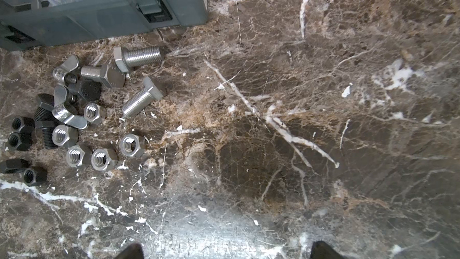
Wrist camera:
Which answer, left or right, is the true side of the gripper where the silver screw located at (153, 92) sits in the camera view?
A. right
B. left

B

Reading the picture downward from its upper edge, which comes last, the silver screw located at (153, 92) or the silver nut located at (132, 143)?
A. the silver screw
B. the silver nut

B

